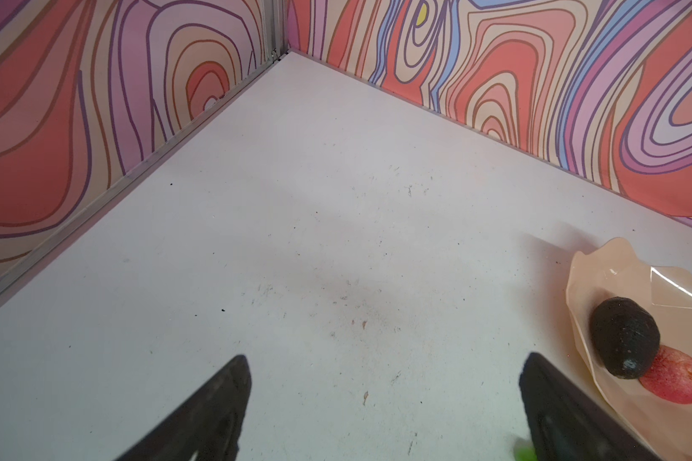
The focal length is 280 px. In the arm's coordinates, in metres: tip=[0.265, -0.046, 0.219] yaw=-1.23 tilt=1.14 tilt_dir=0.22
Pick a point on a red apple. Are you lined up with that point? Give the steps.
Red apple: pixel (674, 378)
Going straight down, the gripper lands at: (317, 420)
Offset right in the picture ≈ 0.380 m
Offset up in the picture ≈ 0.036 m
Picture right, in the arm's axes = (cos(yaw), sin(yaw)) = (cos(-1.23), sin(-1.23)) = (0.334, -0.942)
Picture up, in the arm's axes = (-sin(yaw), cos(yaw)) = (0.942, 0.334)
Move = offset right × picture right + offset up × picture up = 0.380 × (0.334, -0.942) + 0.036 × (0.942, 0.334) = (0.161, -0.346) m
Target = tip + move = (0.265, -0.046) + (0.161, -0.346) = (0.426, -0.392) m
Distance to move = √(0.161² + (-0.346)²) = 0.382 m
Lined up (within 0.02 m)? 0.382 ≥ 0.02, so no
